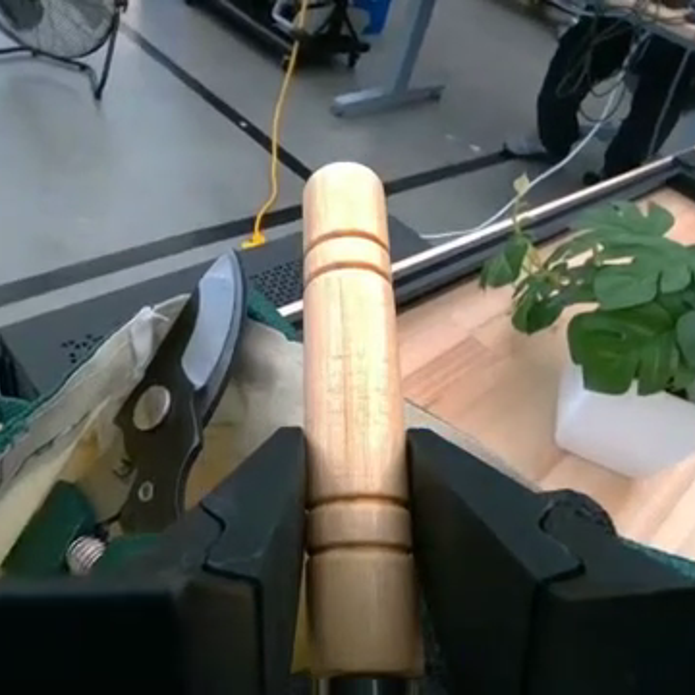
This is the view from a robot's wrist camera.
from the fingertips, is the wooden handle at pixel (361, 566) under 0.049m away
A. Yes
B. No
A. Yes
